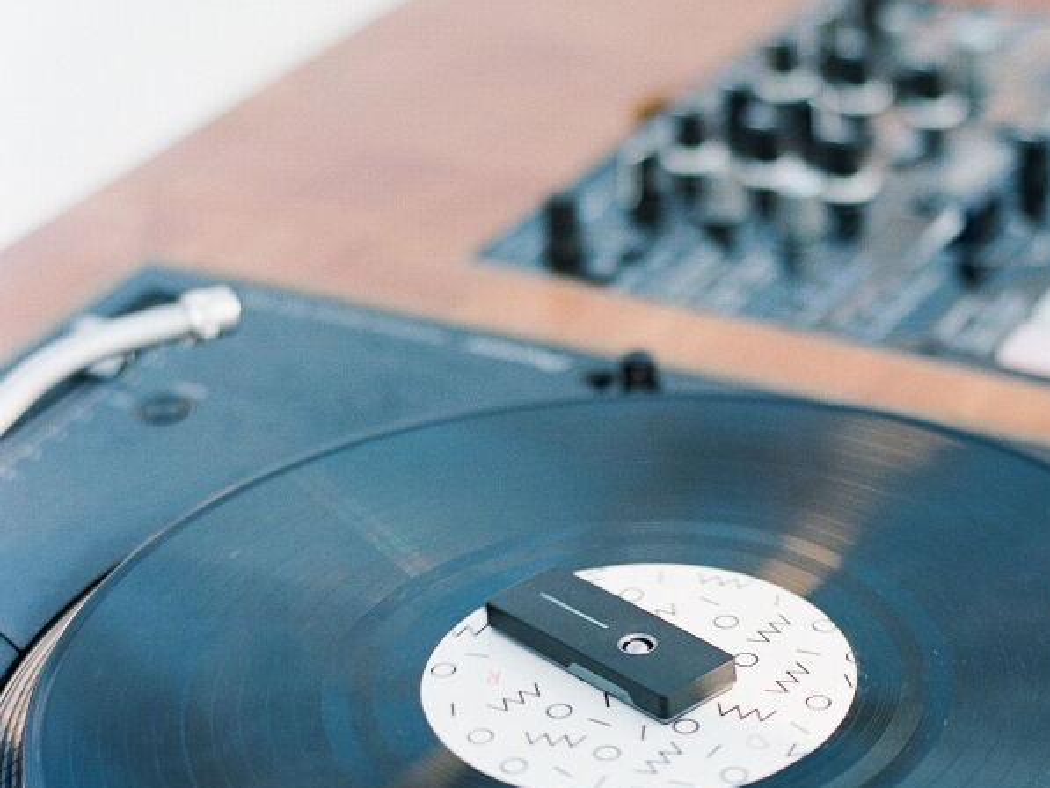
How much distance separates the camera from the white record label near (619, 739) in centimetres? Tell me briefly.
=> The camera is 92.8 cm from the white record label near (619, 739).
